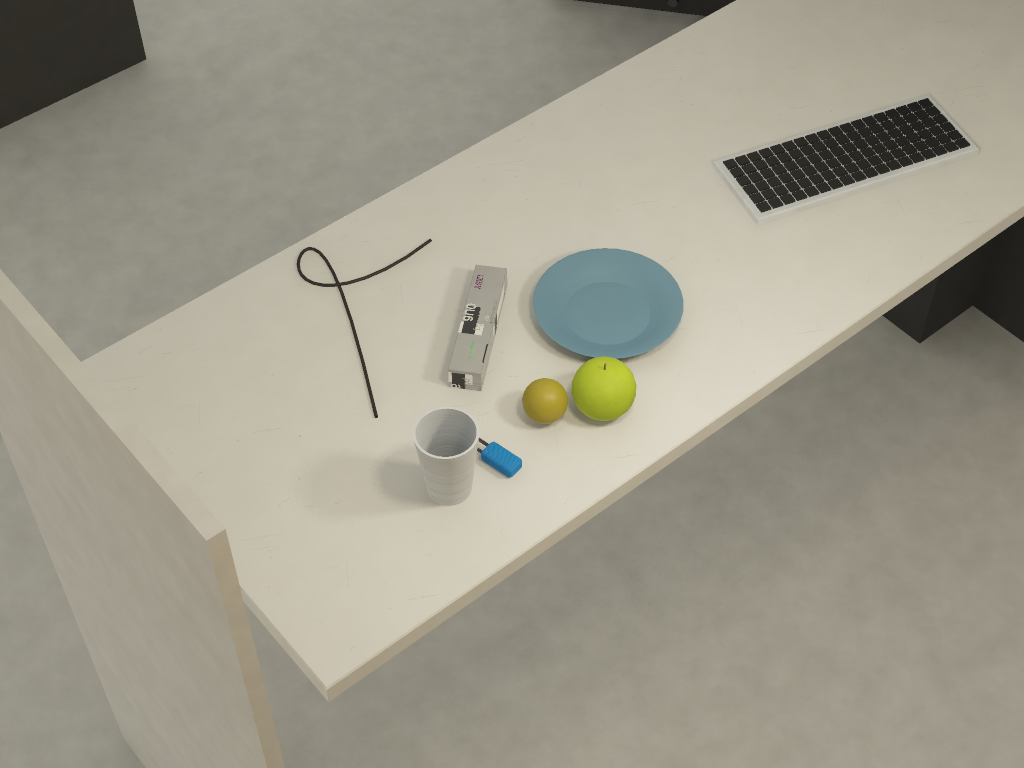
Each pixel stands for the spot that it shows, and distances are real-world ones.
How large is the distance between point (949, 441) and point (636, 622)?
0.74 metres

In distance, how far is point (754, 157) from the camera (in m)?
2.29

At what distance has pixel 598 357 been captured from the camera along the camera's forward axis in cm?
198.5

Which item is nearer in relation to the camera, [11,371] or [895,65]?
[11,371]

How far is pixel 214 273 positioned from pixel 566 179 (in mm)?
1313

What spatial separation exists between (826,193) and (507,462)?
0.65 metres

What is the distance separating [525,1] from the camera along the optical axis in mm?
3985

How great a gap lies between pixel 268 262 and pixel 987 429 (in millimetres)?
1572

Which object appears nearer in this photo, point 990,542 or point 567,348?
point 567,348

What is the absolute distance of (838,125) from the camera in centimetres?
233.4

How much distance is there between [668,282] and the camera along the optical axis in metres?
2.12

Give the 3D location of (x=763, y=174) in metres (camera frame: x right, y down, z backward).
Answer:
(0.353, -0.294, -2.264)

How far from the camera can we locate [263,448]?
197.9 centimetres

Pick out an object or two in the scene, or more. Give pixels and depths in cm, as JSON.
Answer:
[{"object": "plate", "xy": [608, 303], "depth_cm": 212.5}, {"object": "ball", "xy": [545, 401], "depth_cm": 195.9}]

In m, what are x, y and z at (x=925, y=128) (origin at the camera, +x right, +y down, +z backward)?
(0.596, -0.369, -2.328)

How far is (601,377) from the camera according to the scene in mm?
1954

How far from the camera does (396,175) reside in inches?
141.06

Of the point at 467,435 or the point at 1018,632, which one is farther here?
the point at 1018,632
